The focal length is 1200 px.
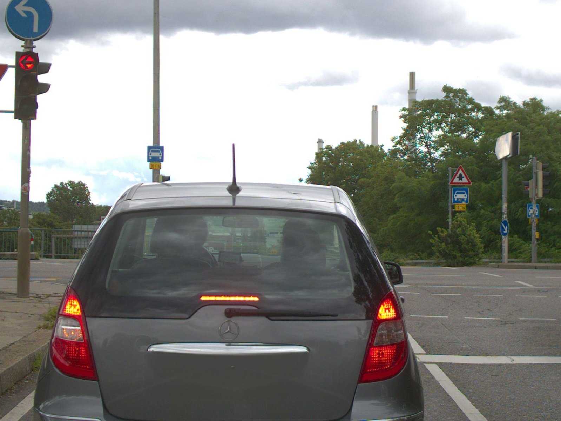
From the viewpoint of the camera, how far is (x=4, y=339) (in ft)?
36.2

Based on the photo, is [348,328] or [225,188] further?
[225,188]

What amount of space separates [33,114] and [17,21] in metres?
1.23

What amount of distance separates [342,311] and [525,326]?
10.1 metres

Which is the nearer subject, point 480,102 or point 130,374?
point 130,374

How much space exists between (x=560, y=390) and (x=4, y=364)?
14.5 feet

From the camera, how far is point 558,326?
14.8 metres

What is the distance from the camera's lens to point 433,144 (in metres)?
75.3

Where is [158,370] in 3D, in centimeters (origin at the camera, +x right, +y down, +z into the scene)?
(-52, 67, 509)

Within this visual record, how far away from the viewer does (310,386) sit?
5007 millimetres

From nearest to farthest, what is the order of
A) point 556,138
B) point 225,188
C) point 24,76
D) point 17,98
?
point 225,188, point 17,98, point 24,76, point 556,138

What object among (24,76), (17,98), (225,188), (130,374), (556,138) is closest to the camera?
(130,374)

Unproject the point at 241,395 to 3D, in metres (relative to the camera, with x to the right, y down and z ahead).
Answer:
(-0.16, 0.77, 5.06)

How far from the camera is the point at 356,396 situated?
5.11 m

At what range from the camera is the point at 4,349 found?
407 inches

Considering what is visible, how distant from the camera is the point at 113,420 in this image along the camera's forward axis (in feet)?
16.7

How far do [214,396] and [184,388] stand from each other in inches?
5.4

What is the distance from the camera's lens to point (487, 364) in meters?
11.2

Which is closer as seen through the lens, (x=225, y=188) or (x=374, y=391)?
(x=374, y=391)

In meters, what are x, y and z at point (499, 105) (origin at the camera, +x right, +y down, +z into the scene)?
(13.44, -6.39, 73.68)

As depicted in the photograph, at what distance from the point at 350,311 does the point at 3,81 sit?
10840mm

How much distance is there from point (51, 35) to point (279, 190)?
1037 cm

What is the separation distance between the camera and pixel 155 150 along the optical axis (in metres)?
43.1
